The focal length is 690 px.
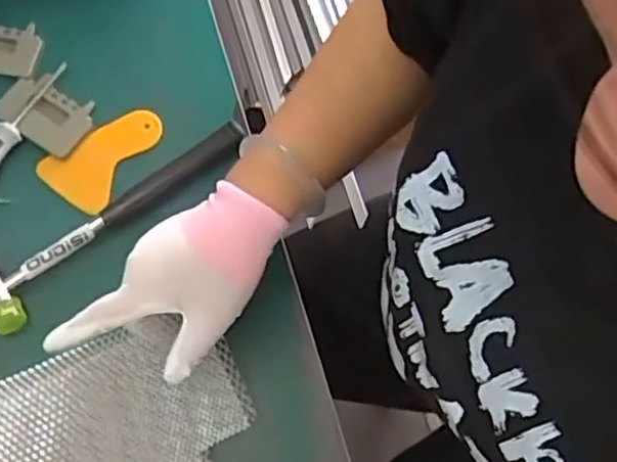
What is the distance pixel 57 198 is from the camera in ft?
1.880

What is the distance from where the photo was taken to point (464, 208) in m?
0.340

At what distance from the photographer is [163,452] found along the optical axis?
501mm

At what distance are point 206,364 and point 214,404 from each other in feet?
0.097

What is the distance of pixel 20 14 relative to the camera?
63.4 centimetres

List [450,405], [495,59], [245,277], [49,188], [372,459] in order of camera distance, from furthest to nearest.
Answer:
[372,459] → [49,188] → [245,277] → [450,405] → [495,59]

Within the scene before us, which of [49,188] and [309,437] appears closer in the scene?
[309,437]

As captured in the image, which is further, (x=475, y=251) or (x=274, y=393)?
(x=274, y=393)

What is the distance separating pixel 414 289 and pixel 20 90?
0.412m

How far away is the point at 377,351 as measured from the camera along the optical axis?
742 mm

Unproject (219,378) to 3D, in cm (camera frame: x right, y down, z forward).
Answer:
(-6.4, 10.7, 50.2)

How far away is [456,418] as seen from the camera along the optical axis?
0.351 metres

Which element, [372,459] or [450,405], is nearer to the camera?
[450,405]

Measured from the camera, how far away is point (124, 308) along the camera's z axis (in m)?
0.456

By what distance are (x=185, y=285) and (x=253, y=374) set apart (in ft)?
0.320

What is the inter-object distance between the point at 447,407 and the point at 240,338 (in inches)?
8.02

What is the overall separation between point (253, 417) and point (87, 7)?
0.410 metres

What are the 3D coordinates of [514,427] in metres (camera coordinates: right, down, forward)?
(0.092, 0.088, 0.312)

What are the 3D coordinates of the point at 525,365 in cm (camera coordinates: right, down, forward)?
(9.7, 6.0, 31.0)

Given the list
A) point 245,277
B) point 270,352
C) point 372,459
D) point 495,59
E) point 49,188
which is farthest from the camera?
point 372,459

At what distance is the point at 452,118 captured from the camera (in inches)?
13.13

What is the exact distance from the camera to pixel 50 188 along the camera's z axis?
1.889ft

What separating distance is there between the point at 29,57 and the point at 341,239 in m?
0.345
